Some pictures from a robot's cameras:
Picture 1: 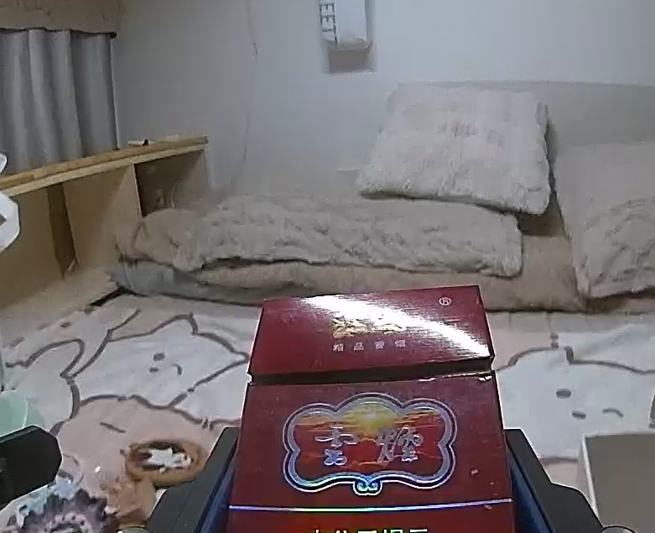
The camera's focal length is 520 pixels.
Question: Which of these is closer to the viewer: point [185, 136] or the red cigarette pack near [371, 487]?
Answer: the red cigarette pack near [371, 487]

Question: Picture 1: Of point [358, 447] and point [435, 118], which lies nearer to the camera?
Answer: point [358, 447]

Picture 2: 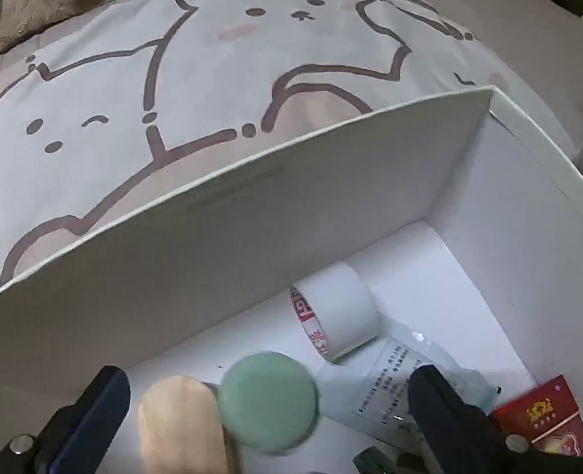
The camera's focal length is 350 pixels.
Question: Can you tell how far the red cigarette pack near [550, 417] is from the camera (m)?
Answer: around 0.131 meters

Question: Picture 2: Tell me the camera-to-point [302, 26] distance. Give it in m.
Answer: around 0.340 meters

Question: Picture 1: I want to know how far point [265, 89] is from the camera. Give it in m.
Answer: around 1.343 meters

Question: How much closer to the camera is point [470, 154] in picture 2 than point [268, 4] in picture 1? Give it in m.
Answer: 1.095 meters

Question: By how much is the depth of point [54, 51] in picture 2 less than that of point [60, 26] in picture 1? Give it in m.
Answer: 0.882 meters

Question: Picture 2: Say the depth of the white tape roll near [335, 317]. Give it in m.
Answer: around 0.152 meters

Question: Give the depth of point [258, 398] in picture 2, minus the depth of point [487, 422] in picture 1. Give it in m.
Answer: 0.064 meters

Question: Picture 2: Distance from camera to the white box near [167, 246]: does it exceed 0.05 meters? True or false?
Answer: true

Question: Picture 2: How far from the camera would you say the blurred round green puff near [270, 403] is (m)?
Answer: around 0.158 meters

